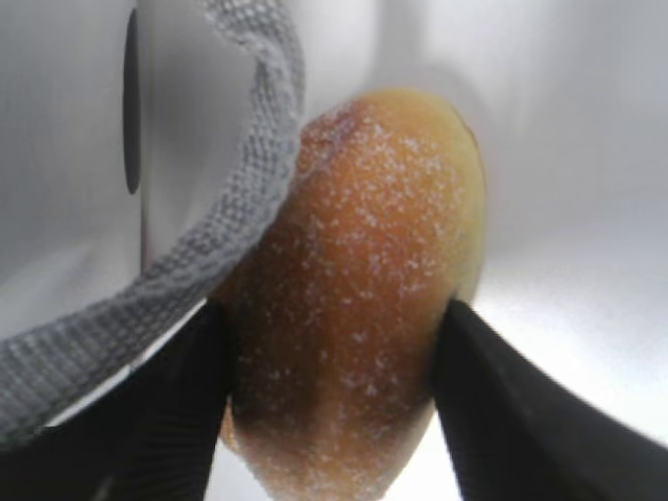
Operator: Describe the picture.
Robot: Two dark gripper fingers are around a speckled orange-brown object that looks like a bread roll, with a grey woven strap in front and a pale surface behind.
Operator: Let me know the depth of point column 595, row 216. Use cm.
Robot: approximately 13.1 cm
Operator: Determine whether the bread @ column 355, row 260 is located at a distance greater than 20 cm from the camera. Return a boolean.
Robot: false
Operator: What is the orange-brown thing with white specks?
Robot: It looks like a bread roll, possibly a fake one, with a speckled golden-brown surface.
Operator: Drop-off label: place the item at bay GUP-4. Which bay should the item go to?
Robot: Bay GUP-4.
